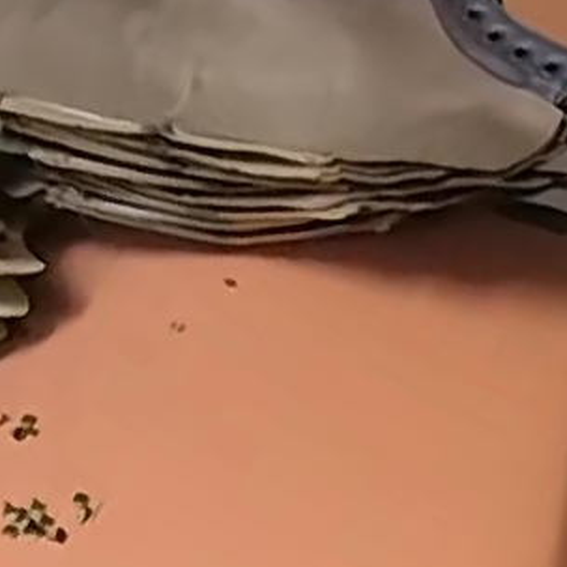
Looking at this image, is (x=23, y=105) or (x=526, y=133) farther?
(x=23, y=105)

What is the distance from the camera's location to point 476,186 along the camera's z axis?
1.309 ft

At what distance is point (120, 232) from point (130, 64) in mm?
74

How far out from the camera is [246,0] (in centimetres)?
47.8

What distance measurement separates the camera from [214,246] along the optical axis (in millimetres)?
482

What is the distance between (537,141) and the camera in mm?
418

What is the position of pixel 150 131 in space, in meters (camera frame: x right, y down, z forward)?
(-0.055, -0.063, 0.463)

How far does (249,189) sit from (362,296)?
0.214 feet

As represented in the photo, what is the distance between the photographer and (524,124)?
422 mm

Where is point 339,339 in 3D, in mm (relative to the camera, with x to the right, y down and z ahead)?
(23, 23, 436)

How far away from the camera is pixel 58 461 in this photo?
401mm

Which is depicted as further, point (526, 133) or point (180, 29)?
point (180, 29)

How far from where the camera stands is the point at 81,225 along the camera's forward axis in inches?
19.70

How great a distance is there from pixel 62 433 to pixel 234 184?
0.413 feet

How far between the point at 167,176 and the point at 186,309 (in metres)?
0.058

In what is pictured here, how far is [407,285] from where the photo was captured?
1.485 feet

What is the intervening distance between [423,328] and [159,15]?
18.1 centimetres

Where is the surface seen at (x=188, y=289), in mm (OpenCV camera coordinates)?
(-41, 3, 473)

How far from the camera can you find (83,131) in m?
0.468

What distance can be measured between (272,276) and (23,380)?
0.111 m
